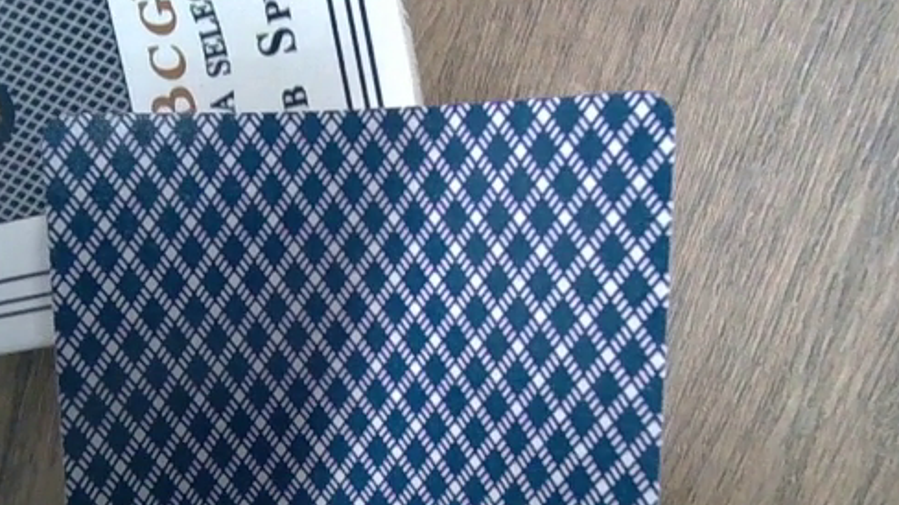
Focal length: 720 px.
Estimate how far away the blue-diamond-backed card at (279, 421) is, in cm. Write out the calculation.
True size ≈ 5.5 cm
Opposite edges: (64, 431), (660, 405)
Apparent size = √((660 − 64)² + (431 − 405)²) = 597 px
Depth = focal length × true size ÷ apparent size = 720 × 5.5 ÷ 597 = 6.6 cm
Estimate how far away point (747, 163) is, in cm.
9.8
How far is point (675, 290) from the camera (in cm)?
10.2
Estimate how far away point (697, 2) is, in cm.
9.6
